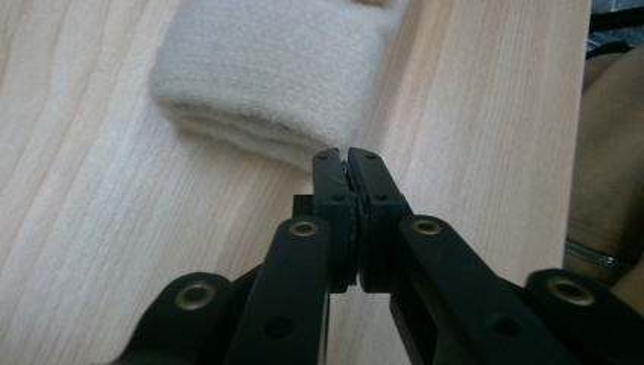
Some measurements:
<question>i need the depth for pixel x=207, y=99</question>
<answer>Roughly 12.1 cm from the viewpoint.</answer>
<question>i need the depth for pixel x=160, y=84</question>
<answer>Roughly 12.4 cm from the viewpoint.</answer>
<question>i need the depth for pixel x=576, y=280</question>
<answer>Roughly 6.0 cm from the viewpoint.</answer>
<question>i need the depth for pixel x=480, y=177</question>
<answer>Roughly 15.5 cm from the viewpoint.</answer>
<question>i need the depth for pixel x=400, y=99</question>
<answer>Roughly 15.8 cm from the viewpoint.</answer>
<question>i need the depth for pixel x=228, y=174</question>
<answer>Roughly 13.6 cm from the viewpoint.</answer>
